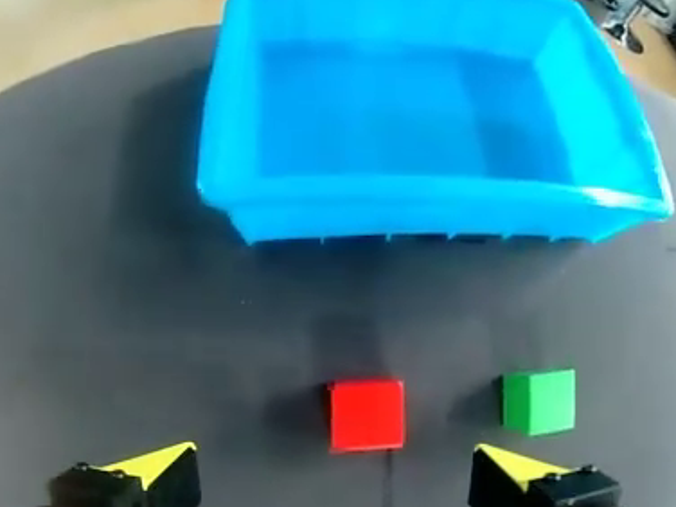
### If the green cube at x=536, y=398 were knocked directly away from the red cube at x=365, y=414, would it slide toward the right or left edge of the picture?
right

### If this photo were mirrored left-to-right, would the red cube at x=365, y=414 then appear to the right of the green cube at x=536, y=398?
yes

